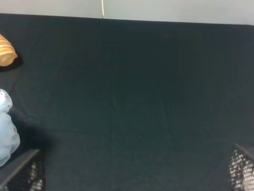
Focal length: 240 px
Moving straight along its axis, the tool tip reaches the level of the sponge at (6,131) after 20cm.
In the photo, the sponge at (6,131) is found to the left of the gripper.
